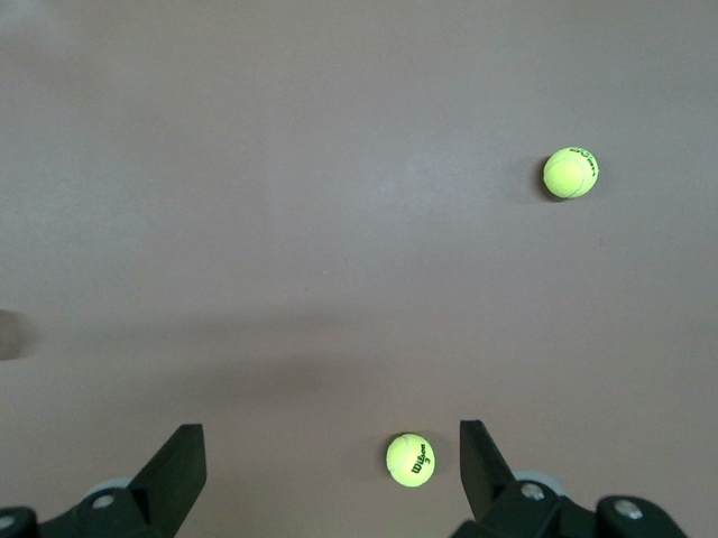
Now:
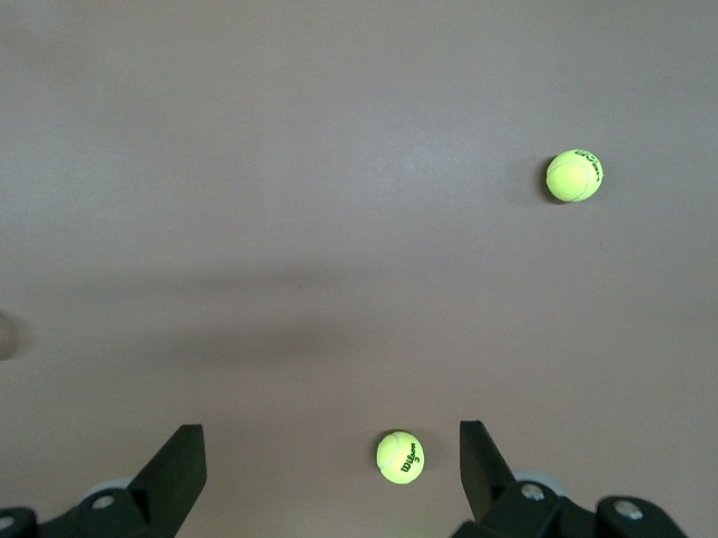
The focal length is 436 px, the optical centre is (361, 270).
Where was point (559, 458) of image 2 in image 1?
[571, 459]
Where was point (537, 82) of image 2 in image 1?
[530, 86]
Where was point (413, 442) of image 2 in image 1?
[423, 443]
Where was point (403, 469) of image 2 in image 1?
[413, 470]
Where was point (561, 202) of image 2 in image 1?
[559, 199]
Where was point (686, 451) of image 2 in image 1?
[700, 448]
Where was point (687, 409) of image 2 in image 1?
[698, 405]
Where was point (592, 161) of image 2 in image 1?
[587, 157]
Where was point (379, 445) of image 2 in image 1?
[389, 448]
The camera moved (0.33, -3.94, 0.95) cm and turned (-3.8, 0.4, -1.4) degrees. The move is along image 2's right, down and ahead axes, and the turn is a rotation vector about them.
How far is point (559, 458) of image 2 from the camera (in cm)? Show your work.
Match in image 1: (571, 459)
Lens distortion: small
Corrected for the turn = (571, 459) rotated by (3.8, -0.4, 1.4) degrees = (558, 430)
Parallax in y = 430 - 458 = -28 px
Pixels from centre = 430 - 270 = 160 px
Depth = (focal length * move down - pixels from centre * move ahead) / parallax = (436 * (-3.94) - 160 * 0.95) / (-28) = (-1717.84 - 152) / (-28) = -1869.84 / (-28) = 66.8 cm
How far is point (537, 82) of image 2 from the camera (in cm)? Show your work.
Match in image 1: (530, 86)
Lens distortion: small
Corrected for the turn = (530, 86) rotated by (3.8, -0.4, 1.4) degrees = (537, 56)
Parallax in y = 56 - 82 = -26 px
Pixels from centre = 56 - 270 = -214 px
Depth = (focal length * move down - pixels from centre * move ahead) / parallax = (436 * (-3.94) - (-214) * 0.95) / (-26) = (-1717.84 - (-203.3)) / (-26) = -1514.54 / (-26) = 58.3 cm
